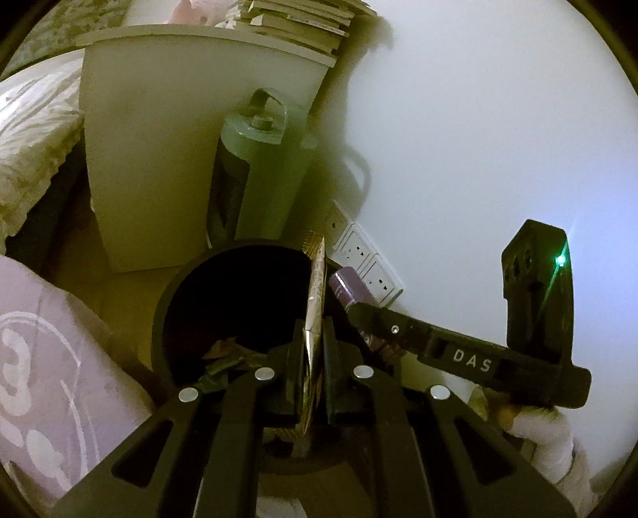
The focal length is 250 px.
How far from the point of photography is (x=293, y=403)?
0.070m

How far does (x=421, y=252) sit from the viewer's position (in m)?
0.412

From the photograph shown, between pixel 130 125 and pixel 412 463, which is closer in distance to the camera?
pixel 412 463

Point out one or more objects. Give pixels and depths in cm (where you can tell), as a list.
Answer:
- black bin (168, 291): 22.5 cm
- flat foil wrapper (316, 295)

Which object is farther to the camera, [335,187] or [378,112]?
[335,187]

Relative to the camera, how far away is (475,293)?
33.1 cm

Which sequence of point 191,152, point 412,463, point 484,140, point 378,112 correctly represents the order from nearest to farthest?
point 412,463, point 484,140, point 378,112, point 191,152

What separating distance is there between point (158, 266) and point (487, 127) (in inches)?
38.42

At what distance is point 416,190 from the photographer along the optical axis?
40.5 cm

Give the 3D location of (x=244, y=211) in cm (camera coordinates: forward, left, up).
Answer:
(48.8, 14.3, 11.5)

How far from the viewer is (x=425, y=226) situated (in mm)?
399

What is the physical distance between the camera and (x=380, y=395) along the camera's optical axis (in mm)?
66

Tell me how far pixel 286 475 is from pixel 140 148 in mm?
658

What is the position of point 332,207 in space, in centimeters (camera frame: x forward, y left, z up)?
(59.3, -4.6, 14.6)

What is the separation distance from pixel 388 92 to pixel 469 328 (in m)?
0.486

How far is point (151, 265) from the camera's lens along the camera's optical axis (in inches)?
28.45

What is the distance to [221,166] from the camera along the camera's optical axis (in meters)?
0.455

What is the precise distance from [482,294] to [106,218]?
89.0 cm
